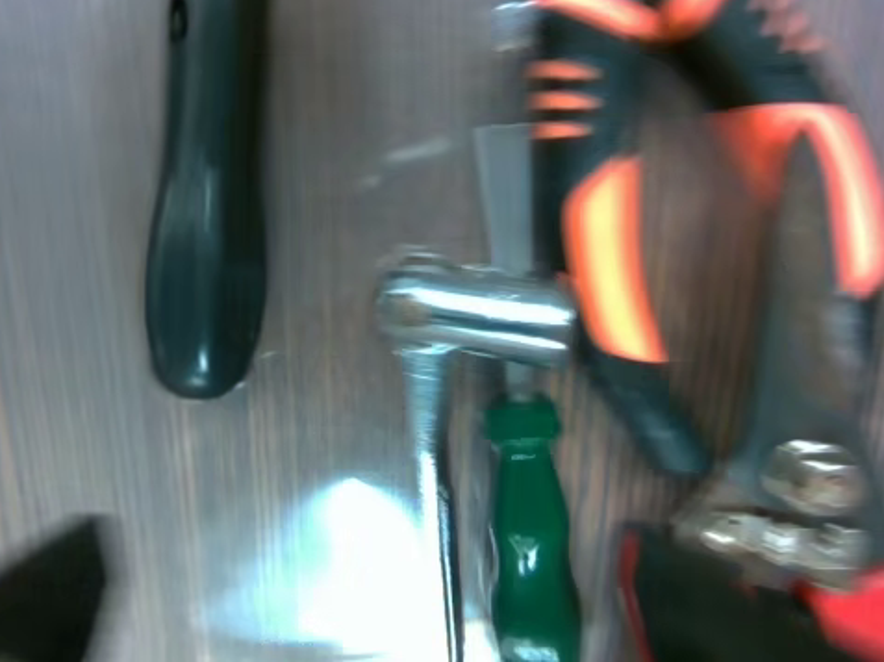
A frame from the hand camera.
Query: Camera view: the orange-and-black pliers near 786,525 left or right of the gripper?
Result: Right
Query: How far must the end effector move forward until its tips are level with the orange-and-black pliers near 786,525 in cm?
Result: 1.3 cm
